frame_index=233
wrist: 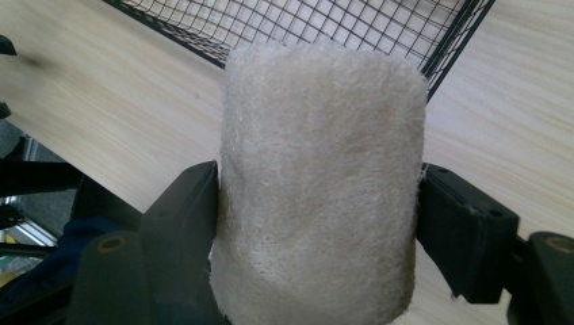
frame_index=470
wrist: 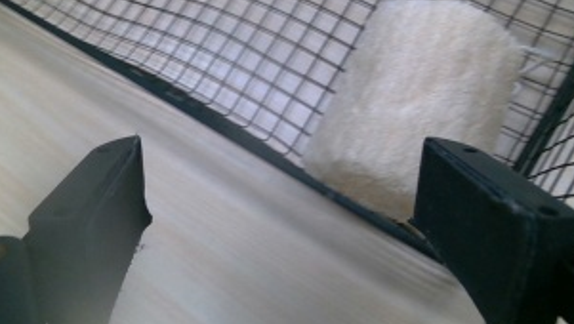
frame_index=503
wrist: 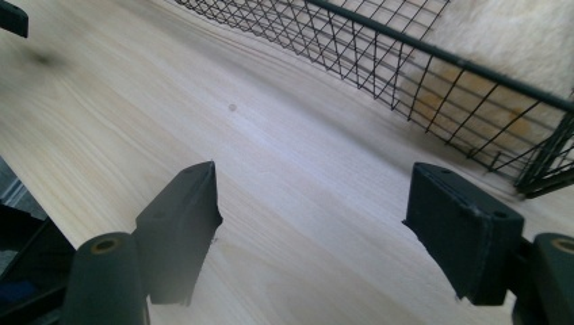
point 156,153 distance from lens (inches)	8.8
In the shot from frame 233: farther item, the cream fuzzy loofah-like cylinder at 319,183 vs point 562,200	point 562,200
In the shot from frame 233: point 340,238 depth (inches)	2.7
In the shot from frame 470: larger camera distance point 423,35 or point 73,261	point 423,35
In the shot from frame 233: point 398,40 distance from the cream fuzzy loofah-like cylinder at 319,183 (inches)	8.7
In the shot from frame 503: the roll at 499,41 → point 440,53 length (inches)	1.3
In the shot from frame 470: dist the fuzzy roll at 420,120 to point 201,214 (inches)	4.9
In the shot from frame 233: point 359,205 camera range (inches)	2.7
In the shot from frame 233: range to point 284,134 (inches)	2.6
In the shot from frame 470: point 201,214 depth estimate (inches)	8.7
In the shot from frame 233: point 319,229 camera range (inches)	2.7
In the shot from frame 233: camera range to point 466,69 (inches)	9.2
